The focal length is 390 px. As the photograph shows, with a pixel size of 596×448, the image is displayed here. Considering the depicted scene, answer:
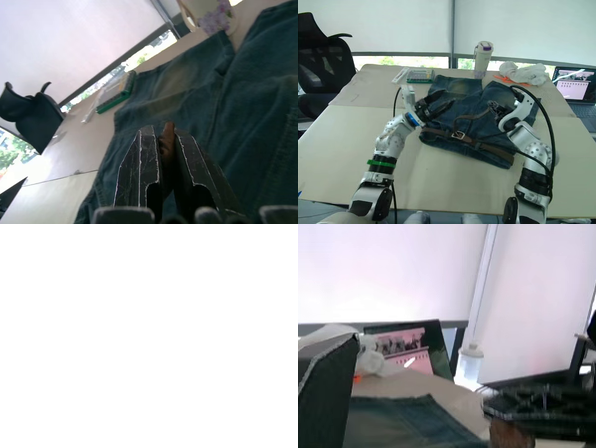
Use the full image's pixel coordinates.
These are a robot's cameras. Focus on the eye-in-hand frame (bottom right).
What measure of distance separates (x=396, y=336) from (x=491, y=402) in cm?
75.1

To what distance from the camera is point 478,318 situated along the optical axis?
1483mm

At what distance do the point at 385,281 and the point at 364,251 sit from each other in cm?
10.6

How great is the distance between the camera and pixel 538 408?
23.7 cm

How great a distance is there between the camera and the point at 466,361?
1.137 m

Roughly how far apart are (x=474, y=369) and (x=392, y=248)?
415 mm

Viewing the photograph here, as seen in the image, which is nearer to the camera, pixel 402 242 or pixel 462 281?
pixel 402 242

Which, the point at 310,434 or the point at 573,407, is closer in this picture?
the point at 310,434

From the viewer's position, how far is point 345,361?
95mm

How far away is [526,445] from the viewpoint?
235 mm

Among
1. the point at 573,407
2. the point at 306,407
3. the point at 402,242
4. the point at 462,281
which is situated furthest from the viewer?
the point at 462,281

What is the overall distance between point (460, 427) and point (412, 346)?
1.608 feet

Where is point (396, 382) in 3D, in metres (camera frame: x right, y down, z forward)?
(-0.089, 0.082, 0.694)

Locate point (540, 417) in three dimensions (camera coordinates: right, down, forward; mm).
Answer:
(55, 48, 229)

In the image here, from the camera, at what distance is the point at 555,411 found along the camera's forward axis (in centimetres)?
23.4

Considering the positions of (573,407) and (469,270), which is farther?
(469,270)

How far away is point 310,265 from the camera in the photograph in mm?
879

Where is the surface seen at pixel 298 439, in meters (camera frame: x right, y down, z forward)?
(-0.025, 0.018, 0.068)

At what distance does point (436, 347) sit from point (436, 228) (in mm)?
380

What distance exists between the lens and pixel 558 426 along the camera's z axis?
0.231m

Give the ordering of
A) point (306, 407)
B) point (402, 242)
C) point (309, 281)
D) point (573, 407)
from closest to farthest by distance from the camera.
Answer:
point (306, 407) → point (573, 407) → point (309, 281) → point (402, 242)

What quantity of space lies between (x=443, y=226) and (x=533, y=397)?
3.505 ft

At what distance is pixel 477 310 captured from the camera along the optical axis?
4.772 ft
